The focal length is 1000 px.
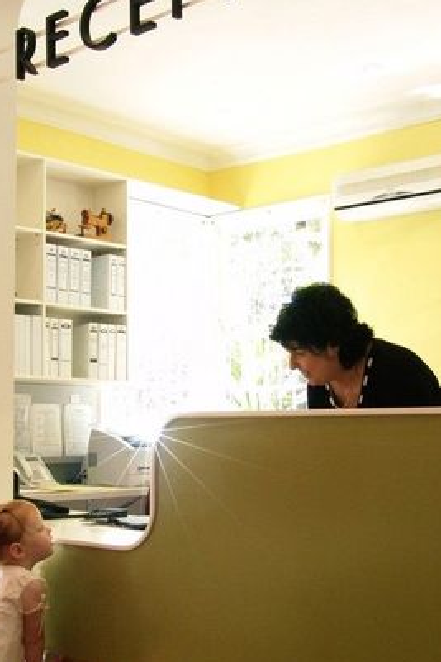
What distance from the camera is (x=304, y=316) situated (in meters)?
2.56

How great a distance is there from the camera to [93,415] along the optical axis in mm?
5364

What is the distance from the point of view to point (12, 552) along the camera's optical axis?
2487mm

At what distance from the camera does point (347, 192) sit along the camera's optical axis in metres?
5.60

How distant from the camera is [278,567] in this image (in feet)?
7.12

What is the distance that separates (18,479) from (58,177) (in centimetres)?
191

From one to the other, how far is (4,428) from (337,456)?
1440mm

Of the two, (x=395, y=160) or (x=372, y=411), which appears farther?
(x=395, y=160)

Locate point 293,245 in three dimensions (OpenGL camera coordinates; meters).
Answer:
(0.43, 0.51, -6.06)

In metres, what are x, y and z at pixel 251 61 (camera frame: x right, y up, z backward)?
(0.14, 1.26, -4.81)

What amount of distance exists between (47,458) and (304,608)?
9.72 feet

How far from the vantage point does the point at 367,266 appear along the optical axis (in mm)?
5608

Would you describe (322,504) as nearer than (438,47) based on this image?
Yes

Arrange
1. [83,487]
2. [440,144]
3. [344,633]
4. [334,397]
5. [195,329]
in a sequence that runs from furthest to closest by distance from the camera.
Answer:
[195,329], [440,144], [83,487], [334,397], [344,633]

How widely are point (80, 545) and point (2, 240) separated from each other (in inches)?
44.4

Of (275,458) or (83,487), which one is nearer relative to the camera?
(275,458)

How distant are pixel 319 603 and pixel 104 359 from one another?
3257 mm

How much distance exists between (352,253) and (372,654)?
386 cm

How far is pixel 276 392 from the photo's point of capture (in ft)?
19.8

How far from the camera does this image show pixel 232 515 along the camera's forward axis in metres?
2.27

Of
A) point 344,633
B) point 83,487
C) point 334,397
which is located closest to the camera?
point 344,633

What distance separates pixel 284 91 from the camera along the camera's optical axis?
5258mm

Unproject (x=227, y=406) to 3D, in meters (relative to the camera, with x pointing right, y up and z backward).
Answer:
(0.04, -0.48, -6.25)
